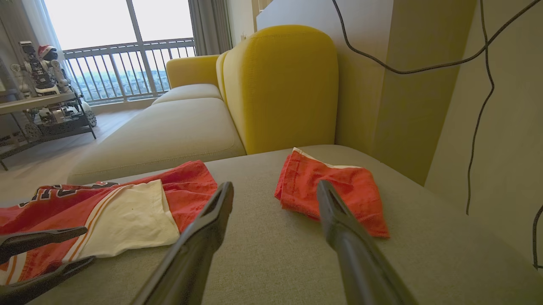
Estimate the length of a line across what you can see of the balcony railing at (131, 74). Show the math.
Real span ~ 72.9 cm
Endpoints: (128, 44), (134, 99)
Span in the image = sqrt((134 - 128)**2 + (99 - 44)**2) = 55 px
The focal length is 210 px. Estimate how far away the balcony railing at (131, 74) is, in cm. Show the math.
Distance = focal length * real span / span in the image = 210 * 72.9 / 55 = 278.3 cm
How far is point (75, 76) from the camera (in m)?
2.698
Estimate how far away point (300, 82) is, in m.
0.548
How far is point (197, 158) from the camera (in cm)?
66.2
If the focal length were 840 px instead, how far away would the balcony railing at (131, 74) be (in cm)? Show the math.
Distance = focal length * real span / span in the image = 840 * 72.9 / 55 = 1113.4 cm
